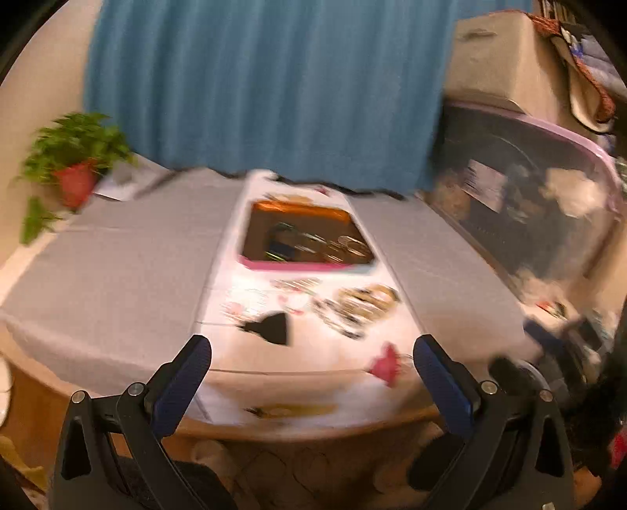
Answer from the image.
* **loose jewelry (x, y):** (359,308)
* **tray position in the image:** (306,266)
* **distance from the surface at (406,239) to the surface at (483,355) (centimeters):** 35
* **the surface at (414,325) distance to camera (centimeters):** 34
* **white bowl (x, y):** no white bowl visible
